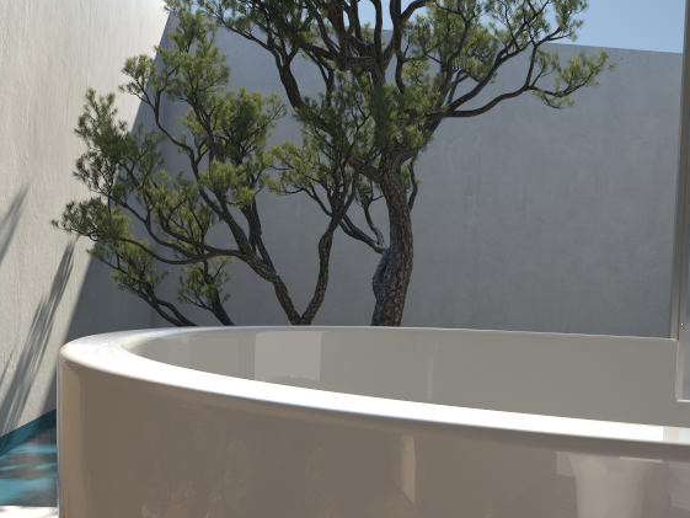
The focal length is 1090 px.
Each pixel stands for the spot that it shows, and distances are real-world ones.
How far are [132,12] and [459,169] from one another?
2944 mm

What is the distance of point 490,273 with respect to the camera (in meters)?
8.82

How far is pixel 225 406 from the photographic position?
1.68 feet

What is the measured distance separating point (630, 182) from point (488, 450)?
875cm

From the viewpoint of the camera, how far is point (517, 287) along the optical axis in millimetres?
8815

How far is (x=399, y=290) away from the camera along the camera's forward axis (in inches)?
228

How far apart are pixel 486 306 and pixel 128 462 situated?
27.4ft

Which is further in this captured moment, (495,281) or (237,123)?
(495,281)

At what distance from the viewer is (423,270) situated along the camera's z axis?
28.9 ft

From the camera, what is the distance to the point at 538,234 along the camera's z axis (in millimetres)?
8825

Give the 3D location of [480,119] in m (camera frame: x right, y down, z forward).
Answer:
(1.11, -1.14, 8.83)

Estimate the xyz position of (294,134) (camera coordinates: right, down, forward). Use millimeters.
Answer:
(-396, -995, 8794)

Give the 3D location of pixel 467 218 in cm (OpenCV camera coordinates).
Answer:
(101, -33, 882)

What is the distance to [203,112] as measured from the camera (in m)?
5.40

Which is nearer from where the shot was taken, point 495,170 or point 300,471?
point 300,471

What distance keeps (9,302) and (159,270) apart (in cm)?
400

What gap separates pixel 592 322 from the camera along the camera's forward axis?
883 cm

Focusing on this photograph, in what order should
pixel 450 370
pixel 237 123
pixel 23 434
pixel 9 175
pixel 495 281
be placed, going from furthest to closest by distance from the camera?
1. pixel 495 281
2. pixel 237 123
3. pixel 23 434
4. pixel 9 175
5. pixel 450 370

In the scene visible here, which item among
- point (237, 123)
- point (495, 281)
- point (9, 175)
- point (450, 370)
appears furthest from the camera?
point (495, 281)

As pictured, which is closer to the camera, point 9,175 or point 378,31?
point 9,175

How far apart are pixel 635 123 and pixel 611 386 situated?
7.99m

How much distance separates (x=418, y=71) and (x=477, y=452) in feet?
19.6

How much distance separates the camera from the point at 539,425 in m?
0.44
